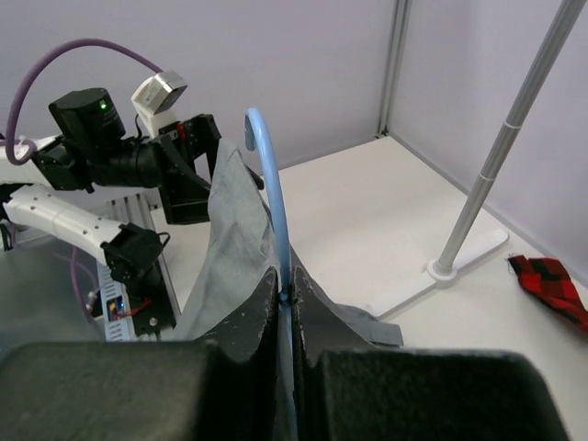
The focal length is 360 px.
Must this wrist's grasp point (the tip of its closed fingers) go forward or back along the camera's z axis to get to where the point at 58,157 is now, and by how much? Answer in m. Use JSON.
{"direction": "forward", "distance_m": 0.296}

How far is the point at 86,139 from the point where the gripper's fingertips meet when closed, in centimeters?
36.8

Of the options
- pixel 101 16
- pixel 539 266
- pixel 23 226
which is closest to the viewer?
pixel 101 16

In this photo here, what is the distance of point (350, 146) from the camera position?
1.117 meters

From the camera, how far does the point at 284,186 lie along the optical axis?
91.5cm

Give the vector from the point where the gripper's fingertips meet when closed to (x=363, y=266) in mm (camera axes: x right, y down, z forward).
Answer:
(144, 67, 577)

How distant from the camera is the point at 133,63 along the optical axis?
712mm

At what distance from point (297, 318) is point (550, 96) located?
776 millimetres

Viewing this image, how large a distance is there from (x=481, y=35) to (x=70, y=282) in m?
0.975

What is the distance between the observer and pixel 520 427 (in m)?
0.029

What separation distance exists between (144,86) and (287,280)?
34.6 cm

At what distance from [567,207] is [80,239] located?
2.920ft

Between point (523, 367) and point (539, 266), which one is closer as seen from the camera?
point (523, 367)

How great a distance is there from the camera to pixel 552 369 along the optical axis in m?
0.569

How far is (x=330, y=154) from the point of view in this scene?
1.007m

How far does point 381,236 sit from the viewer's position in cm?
78.2

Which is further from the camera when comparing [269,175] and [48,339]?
[48,339]

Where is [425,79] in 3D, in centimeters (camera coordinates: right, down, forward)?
(33.5, -36.5, 90.7)

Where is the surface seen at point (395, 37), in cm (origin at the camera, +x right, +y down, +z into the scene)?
(26.3, -48.2, 92.3)

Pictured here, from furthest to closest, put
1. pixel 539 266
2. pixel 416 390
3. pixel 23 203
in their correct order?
pixel 539 266 → pixel 23 203 → pixel 416 390

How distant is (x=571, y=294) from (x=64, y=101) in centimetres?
86.2

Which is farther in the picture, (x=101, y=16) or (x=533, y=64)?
(x=101, y=16)

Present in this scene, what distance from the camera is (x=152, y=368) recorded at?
1.26 inches

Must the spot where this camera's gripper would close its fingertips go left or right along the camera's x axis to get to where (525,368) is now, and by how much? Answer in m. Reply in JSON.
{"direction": "right", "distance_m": 0.025}

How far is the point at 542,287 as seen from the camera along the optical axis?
67.2 centimetres

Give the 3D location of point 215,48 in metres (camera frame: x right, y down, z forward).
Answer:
(-0.167, -0.373, 0.761)

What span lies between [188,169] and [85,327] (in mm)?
437
